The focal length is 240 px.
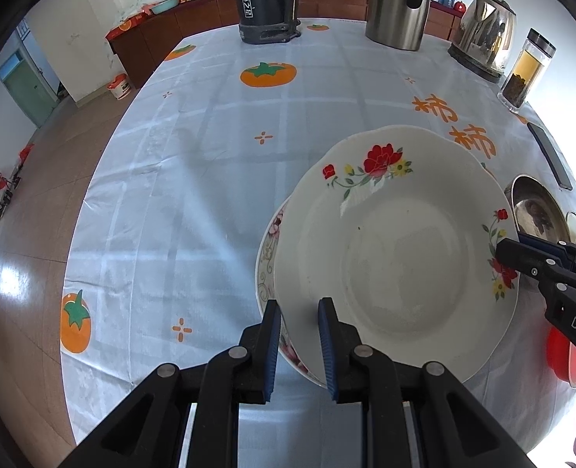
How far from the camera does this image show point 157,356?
0.175 metres

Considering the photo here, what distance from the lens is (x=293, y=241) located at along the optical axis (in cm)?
12.6

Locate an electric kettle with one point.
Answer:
(484, 35)

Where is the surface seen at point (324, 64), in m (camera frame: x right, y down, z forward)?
(0.058, -0.288, 0.324)

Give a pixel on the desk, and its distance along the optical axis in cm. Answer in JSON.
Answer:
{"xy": [225, 163], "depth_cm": 24.8}

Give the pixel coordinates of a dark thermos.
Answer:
(267, 8)

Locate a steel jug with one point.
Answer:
(397, 12)

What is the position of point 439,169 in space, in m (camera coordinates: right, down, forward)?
(0.104, -0.046, 0.136)

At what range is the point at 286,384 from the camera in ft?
0.527

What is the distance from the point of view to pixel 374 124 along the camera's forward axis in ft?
0.841

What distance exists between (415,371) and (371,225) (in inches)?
3.91

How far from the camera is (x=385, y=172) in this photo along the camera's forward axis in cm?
14.2

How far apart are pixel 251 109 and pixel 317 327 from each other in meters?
0.278

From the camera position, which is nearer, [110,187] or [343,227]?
[343,227]

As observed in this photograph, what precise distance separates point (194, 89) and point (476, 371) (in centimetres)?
49.2

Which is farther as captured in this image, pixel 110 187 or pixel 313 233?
pixel 110 187

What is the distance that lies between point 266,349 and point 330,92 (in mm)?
323

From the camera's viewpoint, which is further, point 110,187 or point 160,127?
point 160,127

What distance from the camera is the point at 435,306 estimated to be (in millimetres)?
135

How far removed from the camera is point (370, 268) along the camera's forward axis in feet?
0.470

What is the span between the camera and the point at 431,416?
0.043 meters

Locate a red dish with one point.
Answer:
[562, 349]
